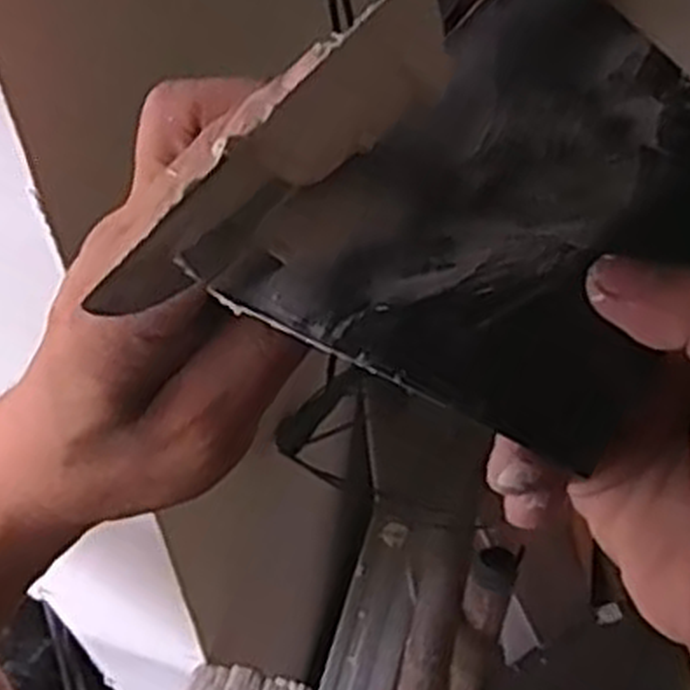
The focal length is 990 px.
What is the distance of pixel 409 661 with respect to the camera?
1.087 metres

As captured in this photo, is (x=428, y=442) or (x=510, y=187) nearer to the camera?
(x=510, y=187)

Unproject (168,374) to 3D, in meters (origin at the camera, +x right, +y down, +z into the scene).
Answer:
(-0.046, 0.008, 0.260)

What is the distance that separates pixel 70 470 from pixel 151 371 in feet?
0.142

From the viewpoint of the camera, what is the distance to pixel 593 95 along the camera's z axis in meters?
0.271

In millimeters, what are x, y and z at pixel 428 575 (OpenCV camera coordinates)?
(95, 257, 1123)

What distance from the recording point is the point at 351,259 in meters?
0.240

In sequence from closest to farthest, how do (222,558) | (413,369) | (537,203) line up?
(413,369) → (537,203) → (222,558)

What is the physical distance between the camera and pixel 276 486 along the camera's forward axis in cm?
112.1

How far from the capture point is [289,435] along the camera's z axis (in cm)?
102.5

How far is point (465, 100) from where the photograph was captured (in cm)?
26.3

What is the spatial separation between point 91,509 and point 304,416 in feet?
2.417

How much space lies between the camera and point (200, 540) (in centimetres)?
112.0

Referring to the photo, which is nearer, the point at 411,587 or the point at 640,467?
the point at 640,467

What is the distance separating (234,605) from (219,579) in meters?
0.033

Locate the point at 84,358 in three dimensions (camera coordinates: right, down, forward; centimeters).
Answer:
(-6.5, 0.3, 25.2)

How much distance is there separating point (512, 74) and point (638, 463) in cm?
11.3

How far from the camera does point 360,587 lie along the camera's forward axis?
1138 millimetres

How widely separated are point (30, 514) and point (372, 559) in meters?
0.891

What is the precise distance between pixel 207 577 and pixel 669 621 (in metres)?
0.899

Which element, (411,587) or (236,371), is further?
(411,587)

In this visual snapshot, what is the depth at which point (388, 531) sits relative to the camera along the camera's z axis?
115.8 cm

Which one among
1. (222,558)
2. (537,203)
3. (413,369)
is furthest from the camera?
(222,558)
